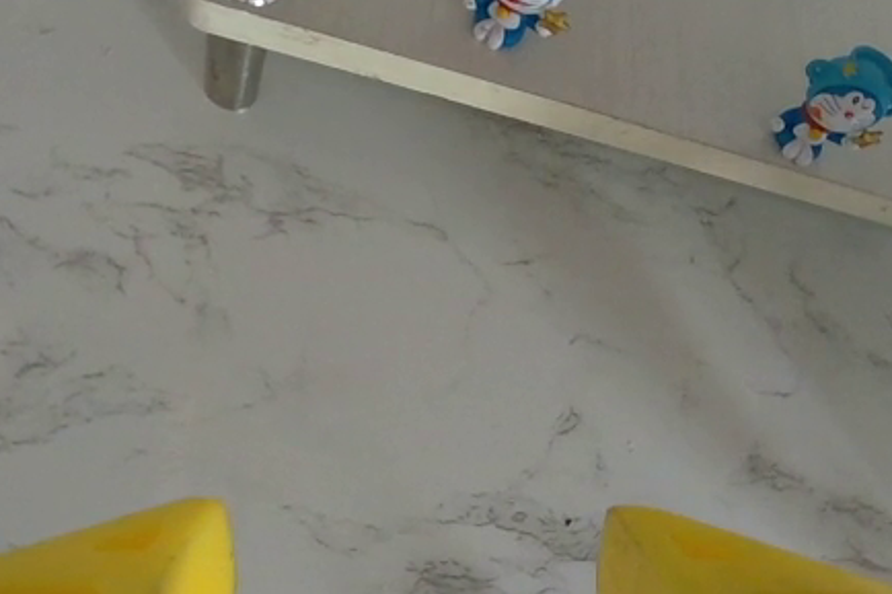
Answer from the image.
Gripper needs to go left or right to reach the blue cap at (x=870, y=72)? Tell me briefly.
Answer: The blue cap at (x=870, y=72)? right.
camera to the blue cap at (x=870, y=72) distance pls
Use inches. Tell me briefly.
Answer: About 11.5 inches from the camera.
